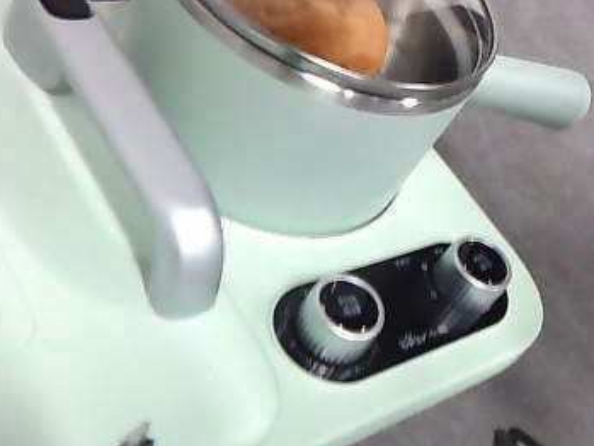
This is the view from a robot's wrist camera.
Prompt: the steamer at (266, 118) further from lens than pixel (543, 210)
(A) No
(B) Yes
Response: (A) No

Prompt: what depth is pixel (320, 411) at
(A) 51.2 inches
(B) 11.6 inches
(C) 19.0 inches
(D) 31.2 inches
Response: (B) 11.6 inches

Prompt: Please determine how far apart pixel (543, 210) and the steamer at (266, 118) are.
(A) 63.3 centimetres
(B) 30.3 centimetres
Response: (B) 30.3 centimetres

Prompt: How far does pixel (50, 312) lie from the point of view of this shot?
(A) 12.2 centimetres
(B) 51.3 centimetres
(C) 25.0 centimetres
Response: (C) 25.0 centimetres

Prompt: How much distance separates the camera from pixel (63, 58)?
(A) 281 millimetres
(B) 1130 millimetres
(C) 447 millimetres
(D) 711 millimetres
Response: (A) 281 millimetres

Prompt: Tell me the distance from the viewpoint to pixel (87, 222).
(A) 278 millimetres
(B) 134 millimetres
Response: (A) 278 millimetres

